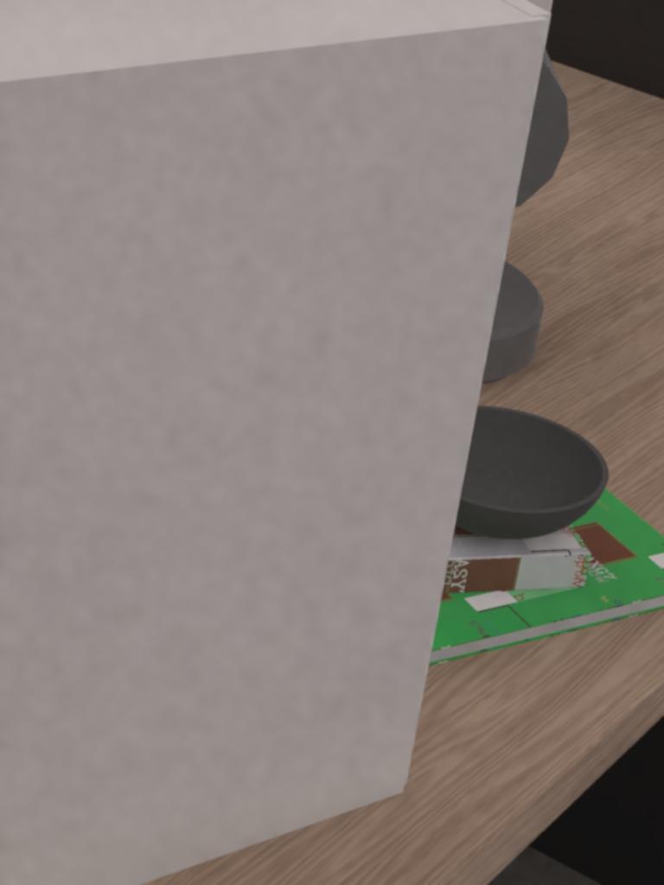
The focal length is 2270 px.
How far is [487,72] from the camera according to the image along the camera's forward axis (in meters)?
0.799

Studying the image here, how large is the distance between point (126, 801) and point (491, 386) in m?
0.506

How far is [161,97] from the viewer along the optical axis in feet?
2.363

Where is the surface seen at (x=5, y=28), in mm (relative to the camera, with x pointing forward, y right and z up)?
(722, -104, 132)

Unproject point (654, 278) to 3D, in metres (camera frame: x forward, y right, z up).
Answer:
(1.480, 0.211, 0.107)

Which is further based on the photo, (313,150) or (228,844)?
(228,844)

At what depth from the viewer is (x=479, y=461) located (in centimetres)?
115.5

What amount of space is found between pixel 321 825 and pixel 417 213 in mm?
279

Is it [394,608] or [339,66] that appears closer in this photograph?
[339,66]

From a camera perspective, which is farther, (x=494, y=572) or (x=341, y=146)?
(x=494, y=572)

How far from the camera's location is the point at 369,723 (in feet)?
3.073

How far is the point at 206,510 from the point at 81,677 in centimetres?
7.6

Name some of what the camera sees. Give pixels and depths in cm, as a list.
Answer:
- bowl [526, 475]: 115.2 cm

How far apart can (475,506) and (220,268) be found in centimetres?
33.3

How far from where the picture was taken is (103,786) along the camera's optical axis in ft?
2.817

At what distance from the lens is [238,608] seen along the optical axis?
0.856 meters

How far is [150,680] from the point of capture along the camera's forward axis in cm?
84.6

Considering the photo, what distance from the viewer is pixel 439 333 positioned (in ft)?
2.785
